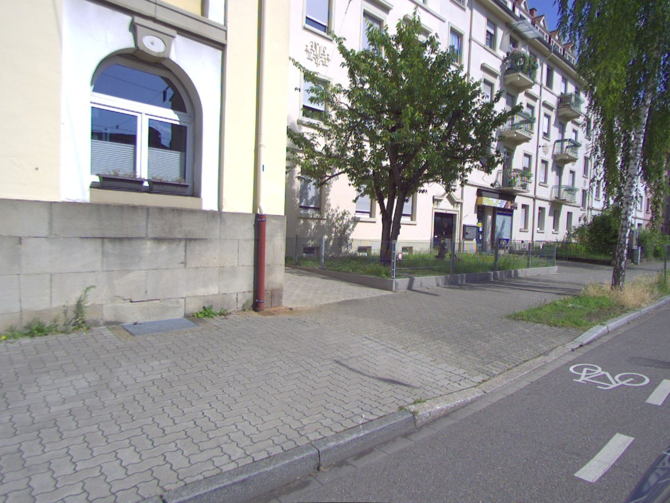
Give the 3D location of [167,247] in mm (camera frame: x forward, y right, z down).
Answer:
(5883, -2349, -46)

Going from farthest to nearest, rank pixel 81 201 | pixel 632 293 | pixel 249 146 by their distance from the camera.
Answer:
pixel 632 293 → pixel 249 146 → pixel 81 201

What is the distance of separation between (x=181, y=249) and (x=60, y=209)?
1536 mm

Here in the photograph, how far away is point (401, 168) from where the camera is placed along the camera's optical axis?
40.0 ft

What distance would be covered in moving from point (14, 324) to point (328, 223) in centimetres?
1179

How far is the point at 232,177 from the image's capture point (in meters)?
6.56

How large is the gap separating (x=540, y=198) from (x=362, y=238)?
1789cm

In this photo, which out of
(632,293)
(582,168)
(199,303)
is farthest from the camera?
(582,168)

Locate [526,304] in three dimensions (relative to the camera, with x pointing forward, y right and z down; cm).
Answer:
(854, 396, 106)

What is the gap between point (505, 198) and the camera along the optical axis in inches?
971

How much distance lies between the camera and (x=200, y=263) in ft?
20.4

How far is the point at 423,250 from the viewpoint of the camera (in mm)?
18054

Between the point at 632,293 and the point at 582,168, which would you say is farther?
the point at 582,168

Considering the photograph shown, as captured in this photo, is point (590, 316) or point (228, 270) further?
point (590, 316)

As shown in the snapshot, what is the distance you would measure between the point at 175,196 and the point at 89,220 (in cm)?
119

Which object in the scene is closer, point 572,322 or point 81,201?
point 81,201

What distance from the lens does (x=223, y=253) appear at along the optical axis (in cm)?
647

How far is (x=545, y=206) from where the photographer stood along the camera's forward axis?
29876mm

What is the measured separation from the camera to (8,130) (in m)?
4.70

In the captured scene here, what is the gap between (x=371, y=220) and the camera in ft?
57.4

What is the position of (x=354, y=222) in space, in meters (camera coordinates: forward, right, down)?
(16.89, 0.80, -1.12)

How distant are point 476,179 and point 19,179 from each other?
21.6 m

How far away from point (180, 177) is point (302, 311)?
2829 mm
